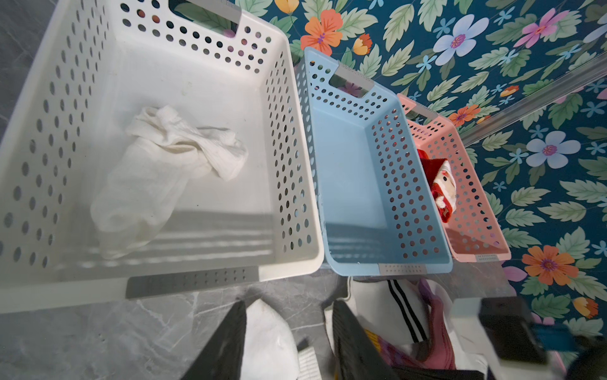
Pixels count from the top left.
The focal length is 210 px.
> Hey, which is nearer the camera, point (197, 163) or point (405, 349)?
a: point (197, 163)
b: point (405, 349)
a
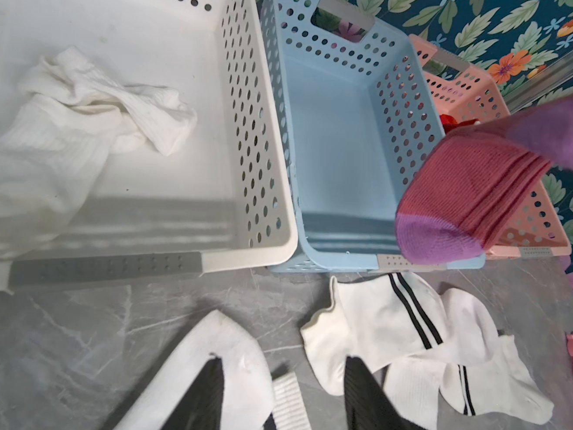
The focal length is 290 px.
> Hey, which is nearer the camera, point (251, 125) or point (137, 411)?
a: point (137, 411)
b: point (251, 125)
a
